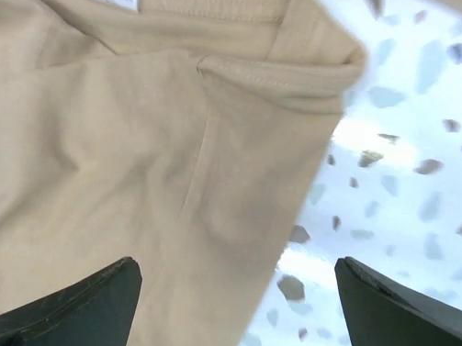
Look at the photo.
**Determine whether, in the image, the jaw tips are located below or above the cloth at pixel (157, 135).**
In the image, the jaw tips are below the cloth at pixel (157, 135).

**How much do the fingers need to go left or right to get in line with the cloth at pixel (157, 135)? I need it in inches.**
Looks like 1.8 in to the left.

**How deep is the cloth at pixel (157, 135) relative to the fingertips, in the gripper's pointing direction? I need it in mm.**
Roughly 91 mm.

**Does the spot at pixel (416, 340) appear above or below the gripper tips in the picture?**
In the picture, the spot at pixel (416, 340) is below the gripper tips.

